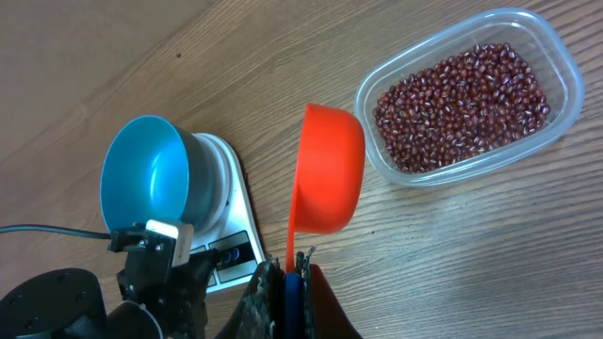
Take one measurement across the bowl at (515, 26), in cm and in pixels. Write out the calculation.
True size ≈ 12.2 cm
Edges: (436, 34), (498, 167)
Apparent size = √((498 − 436)² + (167 − 34)²) = 147 px
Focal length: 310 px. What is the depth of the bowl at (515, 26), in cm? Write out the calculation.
Depth = focal length × true size ÷ apparent size = 310 × 12.2 ÷ 147 = 25.7 cm
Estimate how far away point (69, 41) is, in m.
0.498
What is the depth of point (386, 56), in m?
0.351
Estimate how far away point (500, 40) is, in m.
0.260
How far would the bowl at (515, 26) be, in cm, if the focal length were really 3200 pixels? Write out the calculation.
Depth = focal length × true size ÷ apparent size = 3200 × 12.2 ÷ 147 = 265.6 cm
